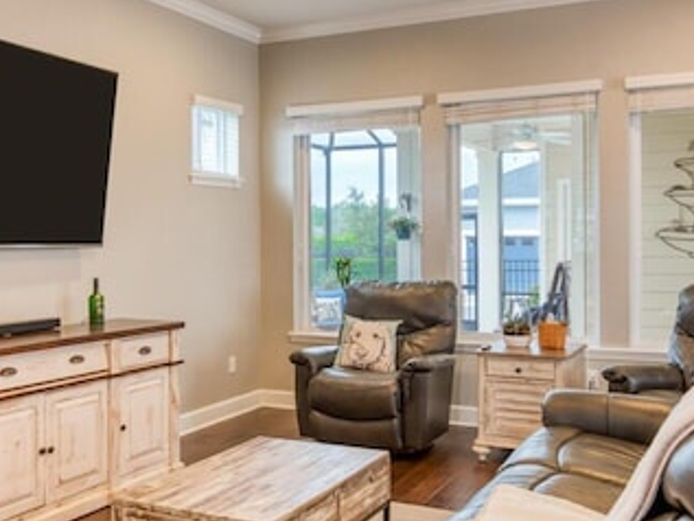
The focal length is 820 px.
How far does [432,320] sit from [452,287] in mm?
265

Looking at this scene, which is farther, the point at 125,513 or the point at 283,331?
the point at 283,331

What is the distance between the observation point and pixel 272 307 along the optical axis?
21.2 feet

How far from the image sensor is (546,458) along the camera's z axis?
3086mm

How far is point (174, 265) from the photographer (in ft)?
18.0

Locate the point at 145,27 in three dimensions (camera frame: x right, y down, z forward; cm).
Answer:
(-129, -149, 520)

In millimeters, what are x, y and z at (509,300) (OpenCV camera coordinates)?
(1134, 282, 5826)

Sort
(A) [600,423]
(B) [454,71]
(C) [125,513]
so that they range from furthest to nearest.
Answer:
1. (B) [454,71]
2. (A) [600,423]
3. (C) [125,513]

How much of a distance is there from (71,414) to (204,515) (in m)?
1.46

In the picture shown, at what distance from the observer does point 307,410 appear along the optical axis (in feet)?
16.3

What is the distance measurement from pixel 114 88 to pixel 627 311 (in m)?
3.46

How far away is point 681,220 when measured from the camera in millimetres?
5341

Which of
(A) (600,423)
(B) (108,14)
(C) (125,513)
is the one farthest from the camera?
(B) (108,14)

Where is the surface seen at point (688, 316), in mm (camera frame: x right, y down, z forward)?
(1894, 308, 4635)

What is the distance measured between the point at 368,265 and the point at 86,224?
2.35m

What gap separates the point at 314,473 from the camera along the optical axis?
3.12 metres

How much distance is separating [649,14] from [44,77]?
3.67 m

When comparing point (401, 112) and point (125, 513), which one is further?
point (401, 112)

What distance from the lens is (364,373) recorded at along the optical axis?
5009mm

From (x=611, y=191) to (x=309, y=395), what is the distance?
2.36m

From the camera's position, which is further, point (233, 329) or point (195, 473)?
point (233, 329)

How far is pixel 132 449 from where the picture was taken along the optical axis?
424 centimetres

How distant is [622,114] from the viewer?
5.33 meters
